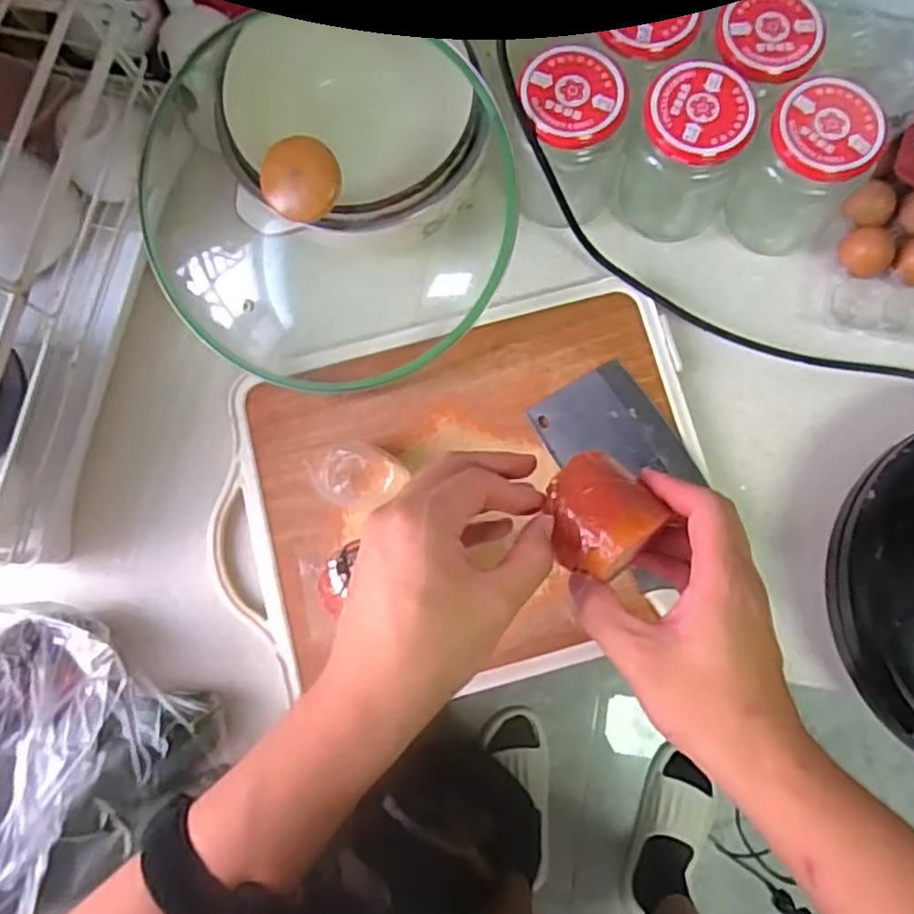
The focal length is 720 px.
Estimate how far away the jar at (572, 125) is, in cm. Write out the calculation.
Endpoints: (571, 44), (580, 222)
Actual span ≈ 14.9 cm
Span in pixels = √((580 − 571)² + (222 − 44)²) = 178 px
Distance from the camera = focal length × actual span ÷ span in pixels = 720 × 14.9 ÷ 178 = 60.3 cm
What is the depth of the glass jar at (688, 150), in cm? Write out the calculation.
Endpoints: (717, 62), (658, 241)
Actual span ≈ 15.5 cm
Span in pixels = √((717 − 658)² + (241 − 62)²) = 188 px
Distance from the camera = focal length × actual span ÷ span in pixels = 720 × 15.5 ÷ 188 = 59.4 cm
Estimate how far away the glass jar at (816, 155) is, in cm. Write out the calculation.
Endpoints: (850, 80), (761, 254)
Actual span ≈ 16.4 cm
Span in pixels = √((850 − 761)² + (254 − 80)²) = 195 px
Distance from the camera = focal length × actual span ÷ span in pixels = 720 × 16.4 ÷ 195 = 60.6 cm
